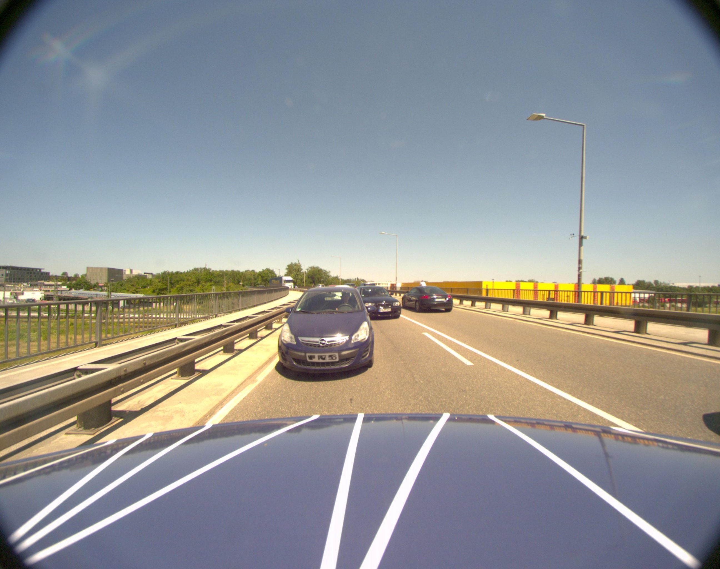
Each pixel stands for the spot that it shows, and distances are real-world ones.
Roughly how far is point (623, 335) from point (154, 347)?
1207cm

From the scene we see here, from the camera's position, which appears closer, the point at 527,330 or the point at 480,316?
the point at 527,330

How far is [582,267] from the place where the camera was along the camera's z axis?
11.2 meters

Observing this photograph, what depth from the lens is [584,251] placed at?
36.8 feet

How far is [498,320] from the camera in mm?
10528

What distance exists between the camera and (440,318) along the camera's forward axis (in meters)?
11.3

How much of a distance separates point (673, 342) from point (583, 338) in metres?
1.65

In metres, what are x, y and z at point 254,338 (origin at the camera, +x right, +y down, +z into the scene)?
(-2.72, 1.29, 6.39)

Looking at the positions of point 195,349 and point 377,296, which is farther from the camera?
point 377,296

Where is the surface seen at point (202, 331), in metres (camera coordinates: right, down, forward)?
(-4.98, 1.37, 7.92)

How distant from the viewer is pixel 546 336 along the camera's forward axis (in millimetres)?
7419

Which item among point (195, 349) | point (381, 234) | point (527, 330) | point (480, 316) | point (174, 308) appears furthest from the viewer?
point (381, 234)

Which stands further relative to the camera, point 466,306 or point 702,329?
point 466,306

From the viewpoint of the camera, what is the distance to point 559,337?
724 cm

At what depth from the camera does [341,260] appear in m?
65.0

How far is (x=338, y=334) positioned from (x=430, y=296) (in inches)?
340

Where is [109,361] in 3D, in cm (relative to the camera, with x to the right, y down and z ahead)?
(-480, 142, 480)

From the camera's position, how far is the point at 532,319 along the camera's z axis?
391 inches

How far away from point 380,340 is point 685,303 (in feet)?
30.1

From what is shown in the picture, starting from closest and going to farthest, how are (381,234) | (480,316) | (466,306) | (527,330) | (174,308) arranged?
1. (174,308)
2. (527,330)
3. (480,316)
4. (466,306)
5. (381,234)

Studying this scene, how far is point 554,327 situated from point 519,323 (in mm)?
1236

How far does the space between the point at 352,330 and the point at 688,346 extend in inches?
301

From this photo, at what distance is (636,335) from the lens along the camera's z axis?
647cm
